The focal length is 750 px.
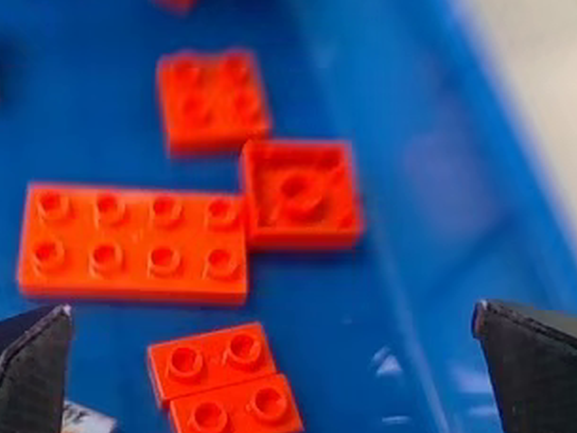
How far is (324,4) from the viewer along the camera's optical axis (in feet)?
0.807

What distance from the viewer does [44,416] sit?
79 millimetres

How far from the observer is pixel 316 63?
0.252 m

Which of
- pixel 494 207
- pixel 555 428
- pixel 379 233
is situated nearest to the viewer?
pixel 555 428

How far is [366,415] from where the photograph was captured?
7.59 inches

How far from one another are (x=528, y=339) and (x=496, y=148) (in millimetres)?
81

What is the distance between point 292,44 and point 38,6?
8.5 centimetres

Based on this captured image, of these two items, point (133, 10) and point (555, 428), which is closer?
point (555, 428)

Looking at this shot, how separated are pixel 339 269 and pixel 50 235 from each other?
0.265 feet

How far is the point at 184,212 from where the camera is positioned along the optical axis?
0.206 meters

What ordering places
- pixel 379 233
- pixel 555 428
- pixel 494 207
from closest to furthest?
pixel 555 428 < pixel 494 207 < pixel 379 233

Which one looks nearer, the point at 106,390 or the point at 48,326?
the point at 48,326

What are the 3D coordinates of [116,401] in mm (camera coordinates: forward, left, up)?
(179, 42, -46)

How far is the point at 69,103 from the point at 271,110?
63 millimetres

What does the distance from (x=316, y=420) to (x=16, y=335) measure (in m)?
0.122

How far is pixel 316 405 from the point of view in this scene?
19.1cm

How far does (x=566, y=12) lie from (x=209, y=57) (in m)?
0.149

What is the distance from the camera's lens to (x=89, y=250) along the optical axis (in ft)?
0.626

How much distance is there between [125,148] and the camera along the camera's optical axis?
21.9 centimetres

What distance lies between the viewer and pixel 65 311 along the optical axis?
0.094 metres

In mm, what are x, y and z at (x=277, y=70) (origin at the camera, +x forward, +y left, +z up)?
(250, 4, 47)

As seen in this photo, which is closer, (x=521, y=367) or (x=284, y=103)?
(x=521, y=367)

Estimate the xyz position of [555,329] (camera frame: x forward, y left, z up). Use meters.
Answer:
(0.087, -0.029, -0.013)
